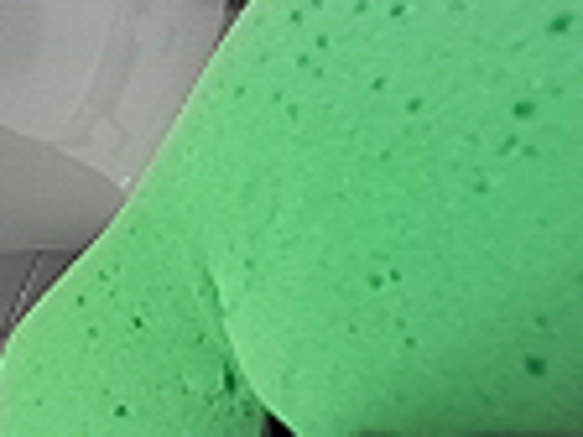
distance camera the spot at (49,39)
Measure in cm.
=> 28 cm
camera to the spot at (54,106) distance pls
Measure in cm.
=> 31 cm
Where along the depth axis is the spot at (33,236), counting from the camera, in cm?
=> 37 cm
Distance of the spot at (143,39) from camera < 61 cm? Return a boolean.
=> True
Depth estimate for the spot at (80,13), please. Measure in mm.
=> 288 mm
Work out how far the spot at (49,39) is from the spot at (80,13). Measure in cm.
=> 3 cm
